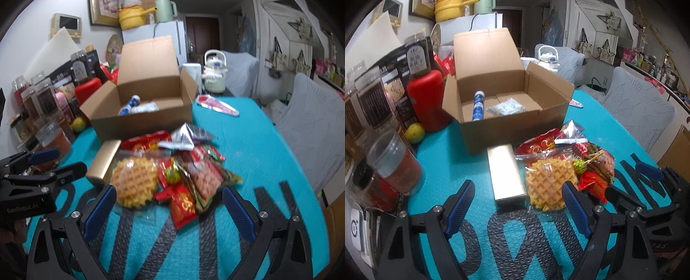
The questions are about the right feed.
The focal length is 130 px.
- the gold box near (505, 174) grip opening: 1.7 inches
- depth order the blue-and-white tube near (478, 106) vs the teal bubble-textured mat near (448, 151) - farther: the blue-and-white tube
